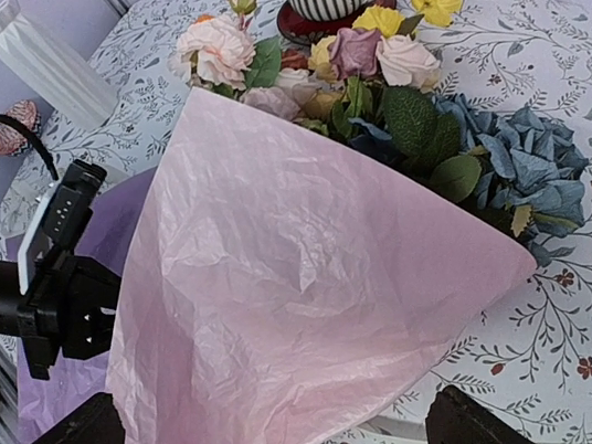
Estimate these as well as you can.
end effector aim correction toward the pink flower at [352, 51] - 0.06 m right, then 0.09 m up.
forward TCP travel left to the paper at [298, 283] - 0.10 m.
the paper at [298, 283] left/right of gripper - Right.
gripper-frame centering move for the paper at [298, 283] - 0.01 m right, then 0.03 m down.
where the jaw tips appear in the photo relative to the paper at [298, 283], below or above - Below.
